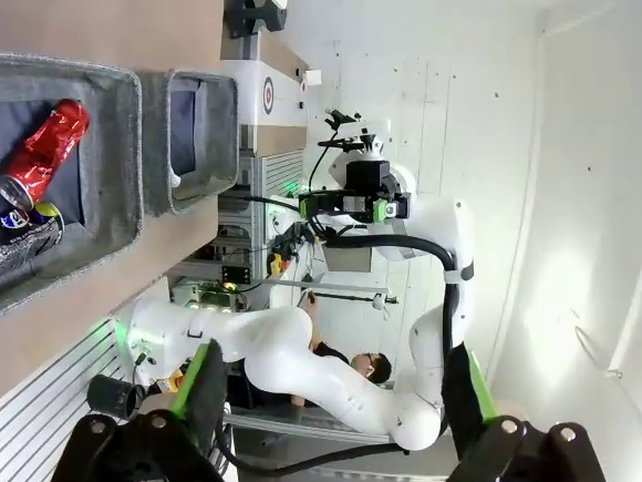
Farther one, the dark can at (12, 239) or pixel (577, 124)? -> Pixel (577, 124).
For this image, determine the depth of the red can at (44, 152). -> 33.7 centimeters.
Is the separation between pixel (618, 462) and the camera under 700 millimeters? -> No.
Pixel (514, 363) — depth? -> 330.8 centimeters.
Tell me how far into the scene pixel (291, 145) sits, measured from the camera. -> 232.0 centimeters.
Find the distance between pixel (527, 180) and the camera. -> 321.5 centimeters.
